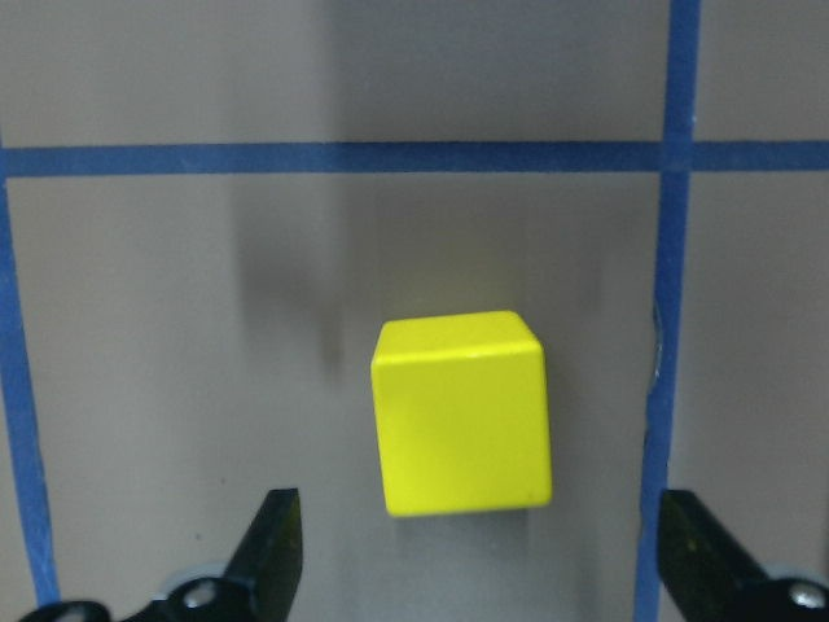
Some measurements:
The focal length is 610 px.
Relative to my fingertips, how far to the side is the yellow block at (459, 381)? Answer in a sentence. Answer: Laterally, the yellow block at (459, 381) lies away from the gripper tips by 0.2 cm left.
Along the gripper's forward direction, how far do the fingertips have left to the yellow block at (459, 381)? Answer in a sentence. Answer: Moving straight along its axis, the tool tip reaches the level of the yellow block at (459, 381) after 1.6 cm.
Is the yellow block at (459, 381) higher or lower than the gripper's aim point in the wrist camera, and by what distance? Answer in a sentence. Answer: The up/down move of the end effector in its own frame that lines it up with the yellow block at (459, 381) is 1.5 cm up.
